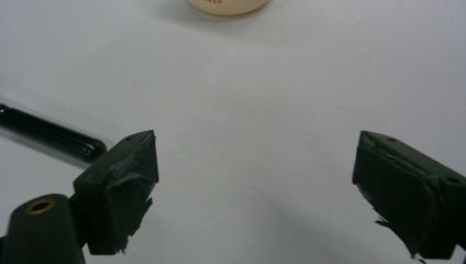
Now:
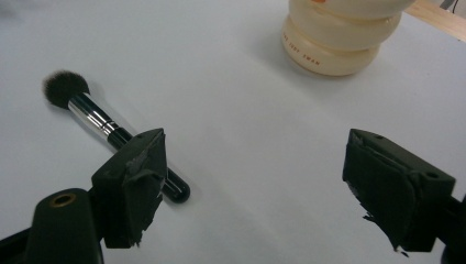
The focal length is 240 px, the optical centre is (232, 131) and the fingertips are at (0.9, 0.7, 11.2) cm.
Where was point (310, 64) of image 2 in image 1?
[213, 5]
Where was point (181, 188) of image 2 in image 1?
[94, 145]
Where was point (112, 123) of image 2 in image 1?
[2, 107]
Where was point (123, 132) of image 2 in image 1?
[18, 112]
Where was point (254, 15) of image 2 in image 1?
out of view
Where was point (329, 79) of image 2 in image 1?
[239, 19]
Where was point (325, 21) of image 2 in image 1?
out of view
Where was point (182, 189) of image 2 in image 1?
[95, 146]
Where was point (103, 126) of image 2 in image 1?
out of view
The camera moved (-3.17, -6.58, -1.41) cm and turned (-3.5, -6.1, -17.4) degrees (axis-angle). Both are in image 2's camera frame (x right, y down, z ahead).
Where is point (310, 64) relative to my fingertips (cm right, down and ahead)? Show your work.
Match in image 1: (213, 5)
Lens distortion: small
Corrected for the turn = (213, 5) rotated by (3.5, 6.1, 17.4) degrees = (280, -11)
Disparity in y = -11 − 64 = -75 px
Pixels from centre = -11 − 131 = -142 px
Depth = (focal length × move down − pixels from centre × move ahead) / disparity = (240 × (-6.58) − (-142) × (-1.41)) / (-75) = (-1579.2 − 200.22) / (-75) = -1779.42 / (-75) = 23.7 cm
Right of the camera = (x − centre x) × depth / focal length = (310 − 232) × 23.7 / 240 = 7.7 cm
Down from the camera = (y − centre y) × depth / focal length = (64 − 131) × 23.7 / 240 = -6.6 cm
From the fingertips = (right, down, depth) − fingertips = (7.7, -6.6, 23.7) − (0.9, 0.7, 11.2) = (6.8, -7.3, 12.5) cm
Between the fingers? no
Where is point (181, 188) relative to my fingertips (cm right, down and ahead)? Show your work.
Match in image 1: (94, 145)
Lens distortion: small
Corrected for the turn = (94, 145) rotated by (3.5, 6.1, 17.4) degrees = (130, 94)
Disparity in y = 94 − 188 = -94 px
Pixels from centre = 94 − 131 = -37 px
Depth = (focal length × move down − pixels from centre × move ahead) / disparity = (240 × (-6.58) − (-37) × (-1.41)) / (-94) = (-1579.2 − 52.17) / (-94) = -1631.37 / (-94) = 17.4 cm
Right of the camera = (x − centre x) × depth / focal length = (181 − 232) × 17.4 / 240 = -3.7 cm
Down from the camera = (y − centre y) × depth / focal length = (188 − 131) × 17.4 / 240 = 4.1 cm
From the fingertips = (right, down, depth) − fingertips = (-3.7, 4.1, 17.4) − (0.9, 0.7, 11.2) = (-4.6, 3.4, 6.2) cm
Between the fingers? no
